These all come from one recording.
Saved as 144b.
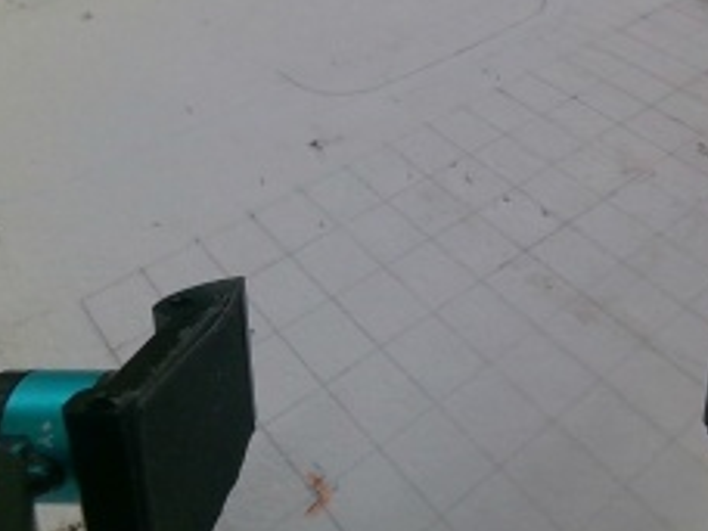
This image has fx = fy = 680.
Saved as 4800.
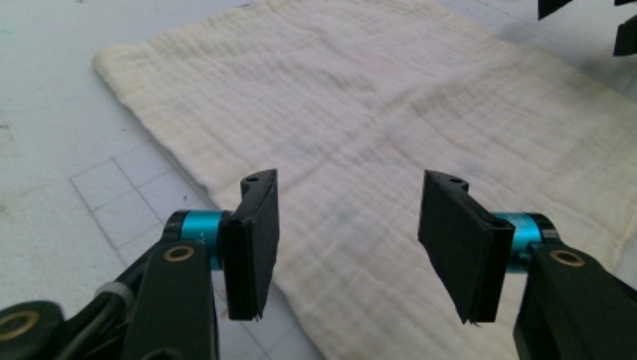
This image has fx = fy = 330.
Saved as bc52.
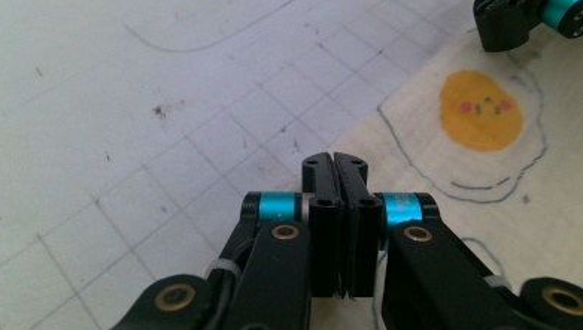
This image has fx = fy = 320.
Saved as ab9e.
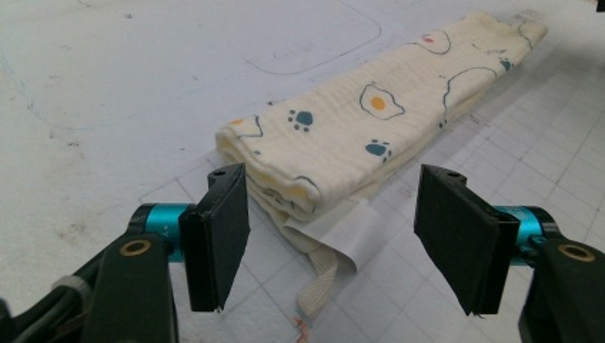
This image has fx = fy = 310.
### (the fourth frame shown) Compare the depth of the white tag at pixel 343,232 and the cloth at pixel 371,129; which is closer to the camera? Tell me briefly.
That's the white tag.

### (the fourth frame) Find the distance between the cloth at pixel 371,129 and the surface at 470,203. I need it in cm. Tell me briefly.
Straight line: 9.9 cm.

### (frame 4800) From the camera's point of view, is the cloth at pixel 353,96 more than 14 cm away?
Yes

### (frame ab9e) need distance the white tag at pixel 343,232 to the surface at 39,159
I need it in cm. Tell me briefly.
About 16.0 cm, straight-line.

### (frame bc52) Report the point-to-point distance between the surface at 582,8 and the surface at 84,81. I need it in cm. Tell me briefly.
Approximately 19.6 cm.

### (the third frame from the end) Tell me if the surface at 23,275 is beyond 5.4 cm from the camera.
Yes

